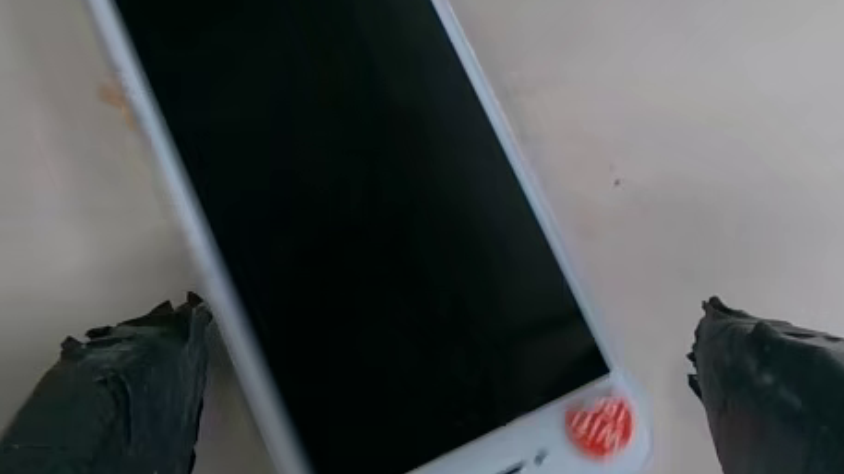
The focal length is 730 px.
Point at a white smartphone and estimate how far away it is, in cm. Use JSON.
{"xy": [444, 402], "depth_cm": 10.5}
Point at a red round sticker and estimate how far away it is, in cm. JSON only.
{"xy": [599, 430], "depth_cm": 10.7}
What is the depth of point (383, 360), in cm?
10.4
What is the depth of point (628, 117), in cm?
13.0
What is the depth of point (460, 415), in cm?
10.4
